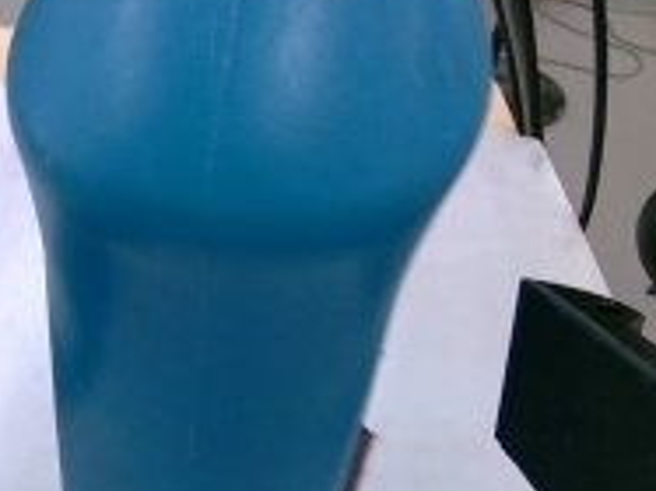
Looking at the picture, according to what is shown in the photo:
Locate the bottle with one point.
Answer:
(240, 275)

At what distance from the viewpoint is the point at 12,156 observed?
0.346 m

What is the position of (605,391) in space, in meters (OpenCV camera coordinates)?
(0.030, 0.016, 0.091)

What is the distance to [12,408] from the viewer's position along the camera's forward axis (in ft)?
0.754

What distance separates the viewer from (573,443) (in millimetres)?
96

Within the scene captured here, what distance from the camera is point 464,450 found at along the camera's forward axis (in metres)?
0.253

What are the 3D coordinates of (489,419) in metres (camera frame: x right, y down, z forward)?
(0.053, 0.059, 0.266)

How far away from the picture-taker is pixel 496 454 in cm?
25.4

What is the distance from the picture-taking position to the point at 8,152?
1.142 ft

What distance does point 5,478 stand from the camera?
20.9cm

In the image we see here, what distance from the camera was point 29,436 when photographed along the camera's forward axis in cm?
22.3
